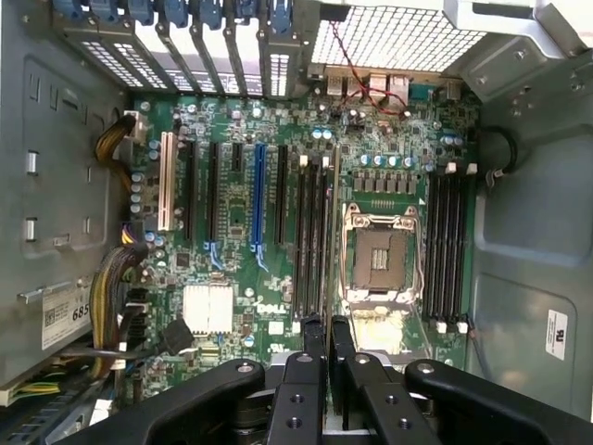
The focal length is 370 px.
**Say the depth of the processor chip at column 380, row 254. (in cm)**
roughly 34.2cm

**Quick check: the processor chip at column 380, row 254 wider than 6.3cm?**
no

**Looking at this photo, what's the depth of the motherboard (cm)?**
roughly 33.3cm

